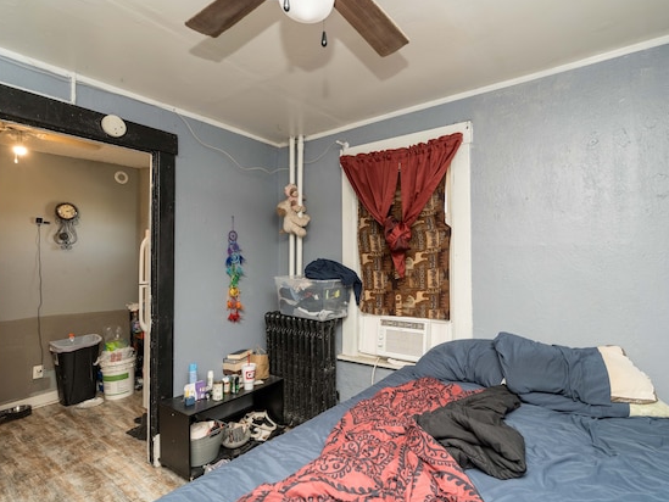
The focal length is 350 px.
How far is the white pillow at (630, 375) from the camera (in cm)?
175.6
